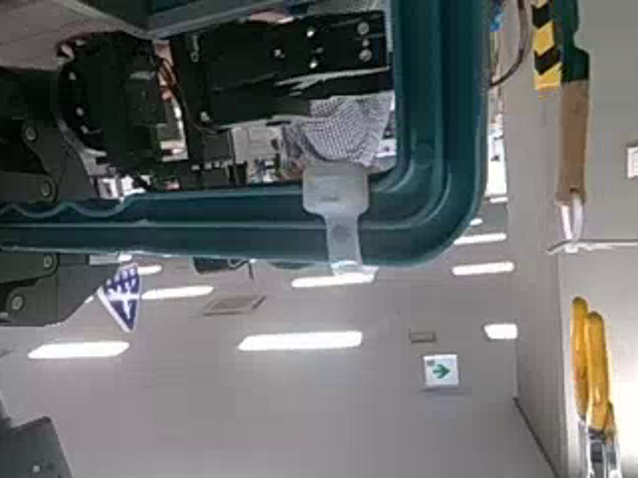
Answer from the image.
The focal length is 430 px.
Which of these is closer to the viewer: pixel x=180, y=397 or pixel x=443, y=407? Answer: Pixel x=443, y=407 is closer.
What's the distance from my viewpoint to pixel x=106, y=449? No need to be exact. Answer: I'd estimate 10 ft.
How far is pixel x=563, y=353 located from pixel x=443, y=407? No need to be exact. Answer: It's about 4 ft.
